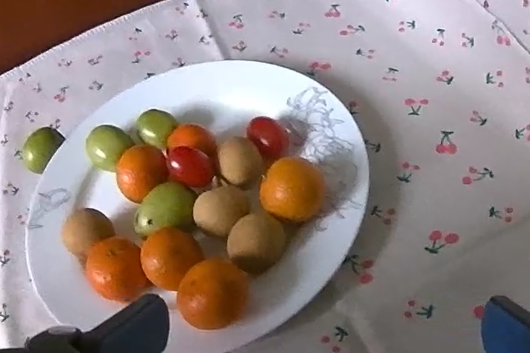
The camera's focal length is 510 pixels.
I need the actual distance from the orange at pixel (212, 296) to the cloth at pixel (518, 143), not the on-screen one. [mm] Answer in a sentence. Between the orange at pixel (212, 296) and the cloth at pixel (518, 143), the distance is 188 mm.
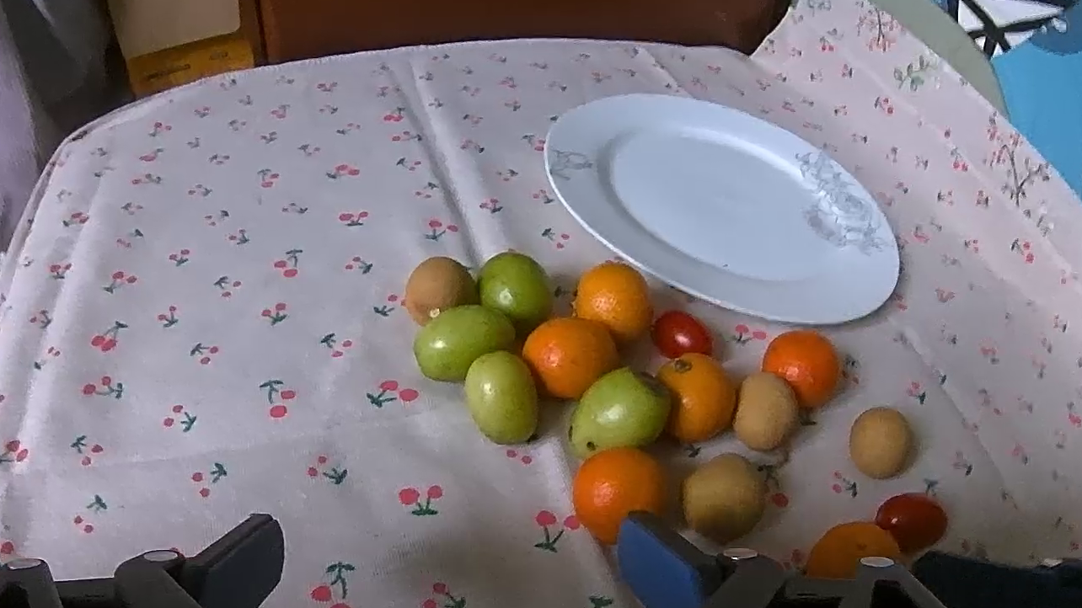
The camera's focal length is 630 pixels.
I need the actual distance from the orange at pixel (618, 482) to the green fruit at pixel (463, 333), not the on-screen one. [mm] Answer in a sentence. Between the orange at pixel (618, 482) and the green fruit at pixel (463, 333), the distance is 75 mm.
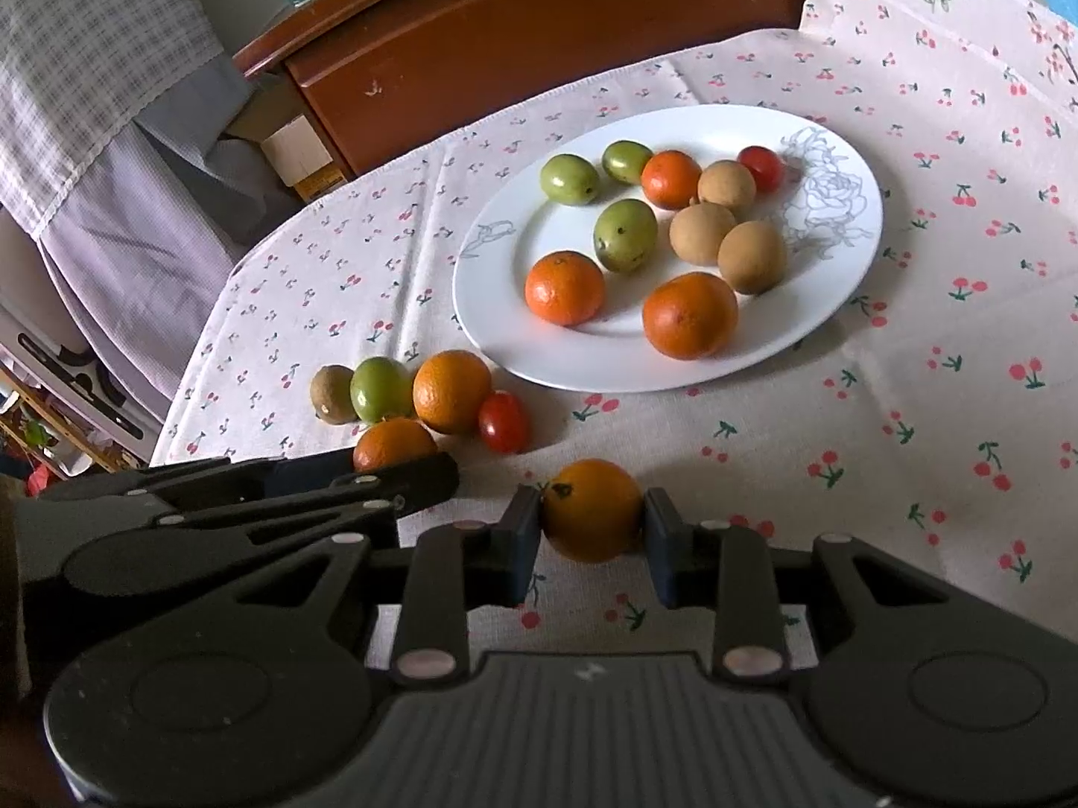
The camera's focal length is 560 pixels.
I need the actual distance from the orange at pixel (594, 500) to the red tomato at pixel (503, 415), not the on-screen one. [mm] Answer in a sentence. Between the orange at pixel (594, 500) and the red tomato at pixel (503, 415), the distance is 74 mm.
